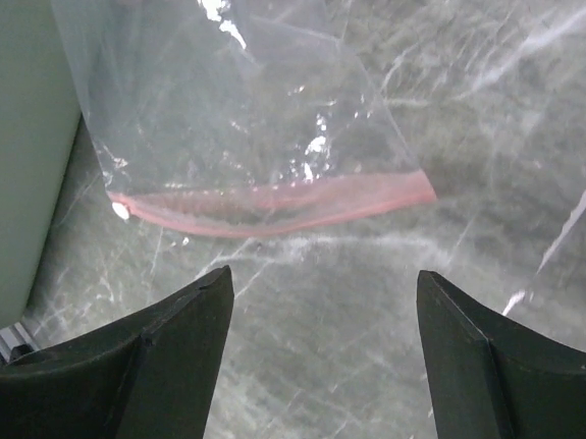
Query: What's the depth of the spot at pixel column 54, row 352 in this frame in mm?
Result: Approx. 84 mm
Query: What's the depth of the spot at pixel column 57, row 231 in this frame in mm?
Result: Approx. 418 mm
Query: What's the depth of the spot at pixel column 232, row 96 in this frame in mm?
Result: Approx. 283 mm
